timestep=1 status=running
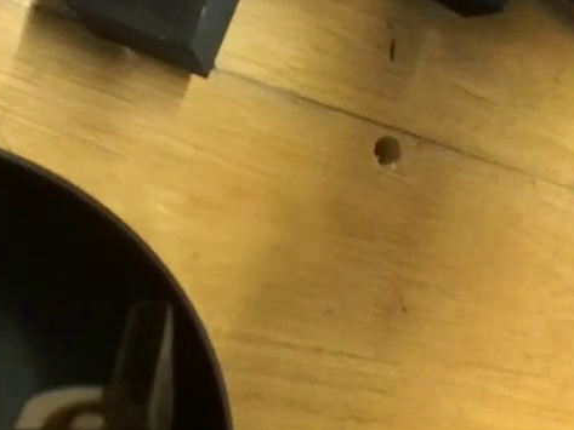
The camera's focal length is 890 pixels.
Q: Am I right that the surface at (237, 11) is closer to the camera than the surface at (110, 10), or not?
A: No.
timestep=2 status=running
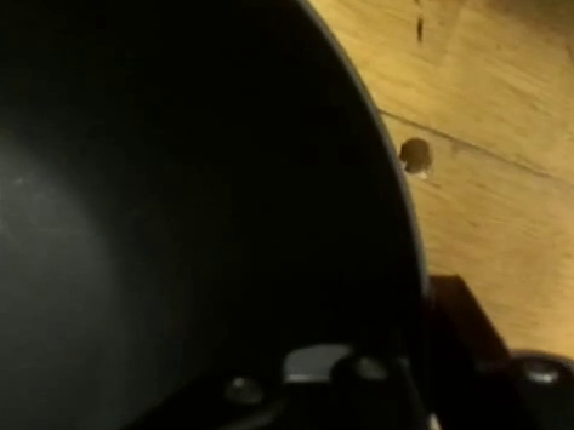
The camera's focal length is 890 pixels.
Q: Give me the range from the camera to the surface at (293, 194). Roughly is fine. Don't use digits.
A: Seventeen centimetres.
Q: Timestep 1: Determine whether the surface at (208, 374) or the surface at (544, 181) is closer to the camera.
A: The surface at (208, 374).
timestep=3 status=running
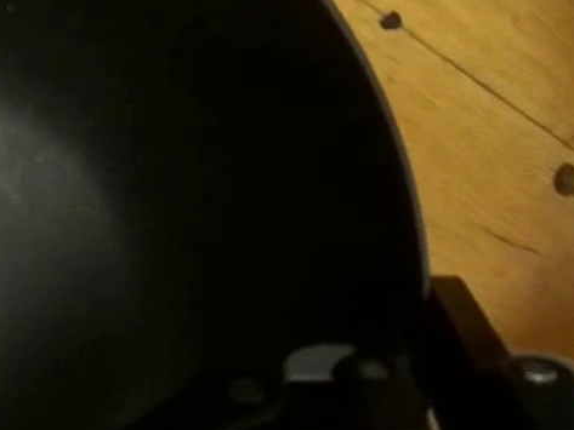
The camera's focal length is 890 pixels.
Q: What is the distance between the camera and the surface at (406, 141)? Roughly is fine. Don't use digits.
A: Twenty-four centimetres.
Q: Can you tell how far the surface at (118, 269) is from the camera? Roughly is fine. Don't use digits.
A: Nineteen centimetres.
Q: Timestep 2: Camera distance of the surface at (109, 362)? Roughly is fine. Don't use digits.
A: Eighteen centimetres.
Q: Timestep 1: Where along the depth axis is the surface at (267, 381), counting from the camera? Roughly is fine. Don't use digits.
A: Twenty-nine centimetres.
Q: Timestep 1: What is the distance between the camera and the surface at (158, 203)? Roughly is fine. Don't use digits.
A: Twenty-seven centimetres.
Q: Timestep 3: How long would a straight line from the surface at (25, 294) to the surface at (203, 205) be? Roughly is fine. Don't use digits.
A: Four centimetres.
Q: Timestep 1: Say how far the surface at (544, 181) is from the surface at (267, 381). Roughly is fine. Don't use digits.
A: Twelve centimetres.
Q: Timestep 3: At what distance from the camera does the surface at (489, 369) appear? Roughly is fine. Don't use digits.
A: Fourteen centimetres.
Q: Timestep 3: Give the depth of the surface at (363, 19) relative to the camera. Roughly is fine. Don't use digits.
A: Twenty-three centimetres.
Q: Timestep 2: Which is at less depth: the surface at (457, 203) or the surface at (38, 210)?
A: The surface at (38, 210).
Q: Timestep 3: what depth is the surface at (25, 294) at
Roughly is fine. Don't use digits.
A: Nineteen centimetres.
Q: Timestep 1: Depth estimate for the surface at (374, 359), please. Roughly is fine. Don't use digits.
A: Thirty centimetres.
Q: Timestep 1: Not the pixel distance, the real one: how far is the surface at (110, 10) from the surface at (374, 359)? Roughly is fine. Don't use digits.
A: Fifteen centimetres.
